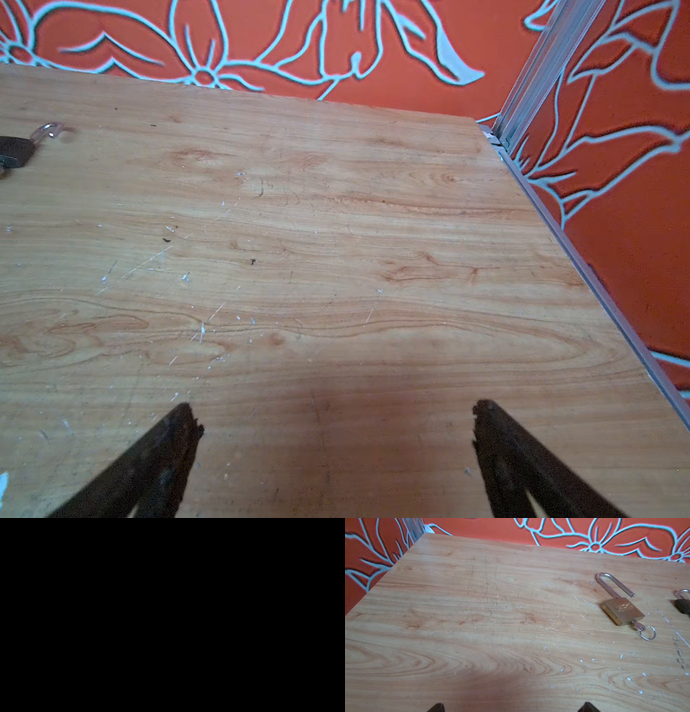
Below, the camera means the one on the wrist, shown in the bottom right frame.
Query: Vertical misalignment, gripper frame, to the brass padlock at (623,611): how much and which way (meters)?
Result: Up 0.005 meters
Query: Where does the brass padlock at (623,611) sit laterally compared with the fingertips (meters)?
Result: Right 0.195 meters
